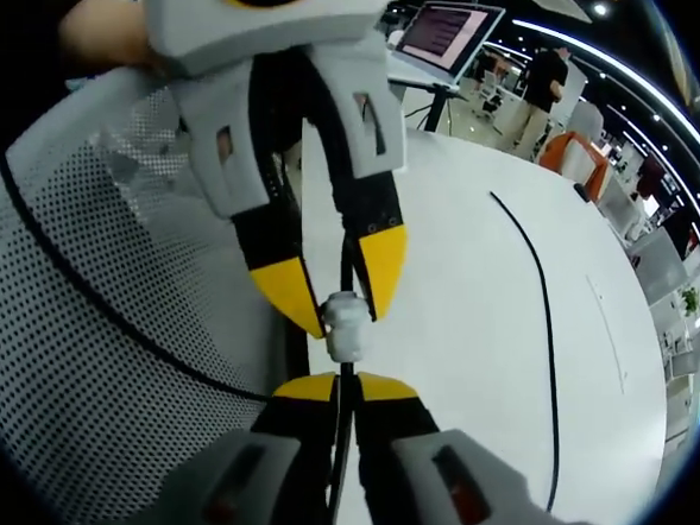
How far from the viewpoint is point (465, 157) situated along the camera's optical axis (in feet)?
1.662

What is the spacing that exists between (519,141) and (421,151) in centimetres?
253.2

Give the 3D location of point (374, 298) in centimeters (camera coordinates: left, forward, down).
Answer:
(-1.2, 11.6, 1.7)

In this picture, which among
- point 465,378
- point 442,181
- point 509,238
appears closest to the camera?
point 465,378

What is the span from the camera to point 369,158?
0.300 feet

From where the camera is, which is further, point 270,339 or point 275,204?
point 270,339

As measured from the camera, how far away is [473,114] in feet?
11.638

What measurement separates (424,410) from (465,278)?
248 millimetres

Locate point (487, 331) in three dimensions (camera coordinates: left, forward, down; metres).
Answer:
(-0.158, 0.249, 0.080)

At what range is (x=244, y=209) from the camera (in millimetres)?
87

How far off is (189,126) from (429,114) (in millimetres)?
731

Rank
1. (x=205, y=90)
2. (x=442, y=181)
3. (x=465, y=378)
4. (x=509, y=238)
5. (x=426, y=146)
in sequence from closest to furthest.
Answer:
1. (x=205, y=90)
2. (x=465, y=378)
3. (x=509, y=238)
4. (x=442, y=181)
5. (x=426, y=146)

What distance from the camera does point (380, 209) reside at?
0.331 ft

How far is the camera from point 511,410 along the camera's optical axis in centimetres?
19.4

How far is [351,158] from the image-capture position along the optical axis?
90 millimetres

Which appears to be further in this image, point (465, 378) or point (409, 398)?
point (465, 378)

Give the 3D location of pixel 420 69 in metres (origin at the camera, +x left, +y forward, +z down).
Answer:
(-0.174, 0.469, -0.482)

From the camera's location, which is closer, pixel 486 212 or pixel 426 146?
pixel 486 212

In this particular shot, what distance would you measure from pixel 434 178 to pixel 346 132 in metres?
0.373

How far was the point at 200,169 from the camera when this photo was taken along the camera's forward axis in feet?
0.249

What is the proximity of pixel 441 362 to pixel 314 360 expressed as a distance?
12.3 centimetres

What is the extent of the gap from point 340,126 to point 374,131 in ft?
0.045

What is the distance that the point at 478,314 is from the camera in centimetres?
26.1
